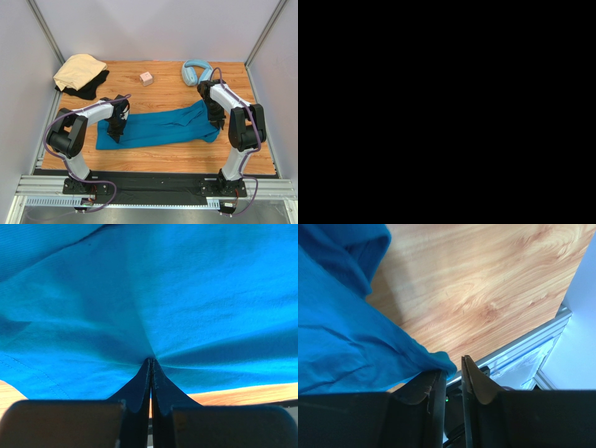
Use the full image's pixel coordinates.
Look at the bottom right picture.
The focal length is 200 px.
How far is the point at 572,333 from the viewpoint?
0.447m

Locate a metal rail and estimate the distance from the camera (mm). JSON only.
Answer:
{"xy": [519, 350], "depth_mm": 413}

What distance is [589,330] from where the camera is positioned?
40.4cm

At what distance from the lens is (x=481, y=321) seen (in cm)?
27.1

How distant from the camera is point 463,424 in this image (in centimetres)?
33.5

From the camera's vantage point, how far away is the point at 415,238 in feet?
0.488

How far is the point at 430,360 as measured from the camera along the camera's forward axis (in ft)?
0.404

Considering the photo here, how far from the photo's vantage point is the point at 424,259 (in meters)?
0.165

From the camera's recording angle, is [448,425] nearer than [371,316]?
No

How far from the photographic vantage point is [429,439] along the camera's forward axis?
0.065 metres

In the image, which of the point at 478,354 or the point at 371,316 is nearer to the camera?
the point at 371,316

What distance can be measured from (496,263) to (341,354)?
17.0 cm

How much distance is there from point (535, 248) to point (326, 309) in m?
0.213

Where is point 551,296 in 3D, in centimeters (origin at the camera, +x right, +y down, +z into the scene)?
(17.0, -6.4, 31.6)

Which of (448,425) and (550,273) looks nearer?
(550,273)

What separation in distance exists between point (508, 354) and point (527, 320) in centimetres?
9.2

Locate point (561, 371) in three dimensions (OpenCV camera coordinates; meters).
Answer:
(0.324, 0.100, 0.548)

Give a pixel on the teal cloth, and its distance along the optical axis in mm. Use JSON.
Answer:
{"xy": [442, 359], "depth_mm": 133}
